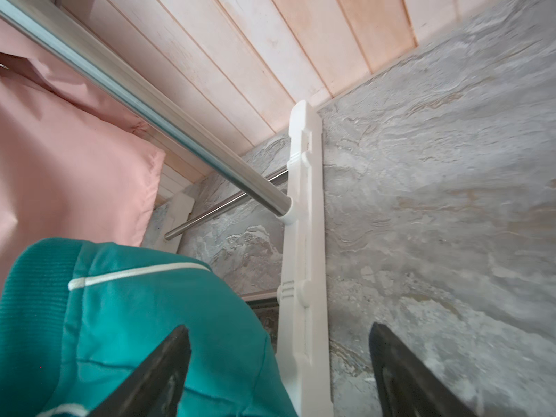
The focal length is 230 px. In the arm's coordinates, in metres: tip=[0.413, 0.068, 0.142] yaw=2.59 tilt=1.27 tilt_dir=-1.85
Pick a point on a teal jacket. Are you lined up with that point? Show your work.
Teal jacket: at (95, 301)
Spot straight below the gripper: (398, 373)
Offset right in the picture ≈ -0.080 m
Offset up in the picture ≈ 0.018 m
Picture right, in the arm's axes = (cos(yaw), sin(yaw)) = (cos(2.59), sin(2.59)) = (-0.852, 0.524)
Picture up, in the arm's axes = (-sin(yaw), cos(yaw)) = (-0.524, -0.852)
Move = offset right · picture right + offset up · picture up = -0.080 · (-0.852, 0.524) + 0.018 · (-0.524, -0.852) = (0.059, -0.057) m
Target = tip + move = (0.413, 0.068) + (0.059, -0.057) = (0.472, 0.011) m
Distance to move = √(0.059² + (-0.057)²) = 0.082 m
Lined up (within 0.02 m)? 0.082 ≥ 0.02, so no
